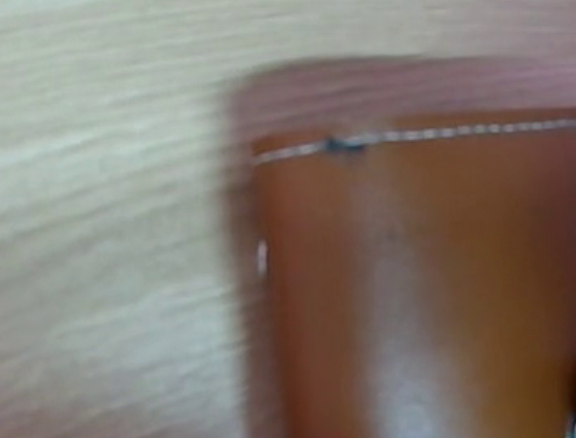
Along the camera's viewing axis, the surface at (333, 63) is 0.104 m out.
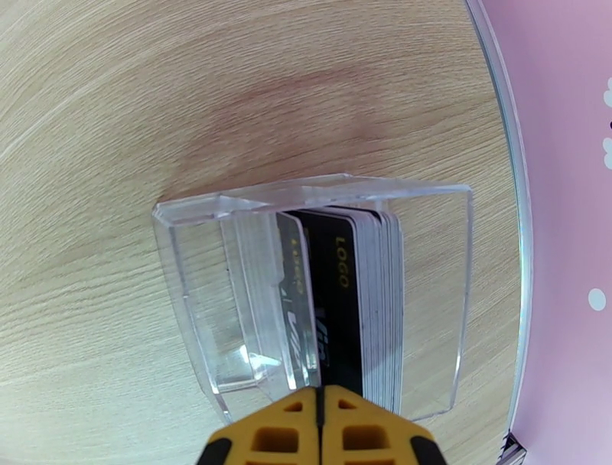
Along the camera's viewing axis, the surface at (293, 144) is 0.144 m out.
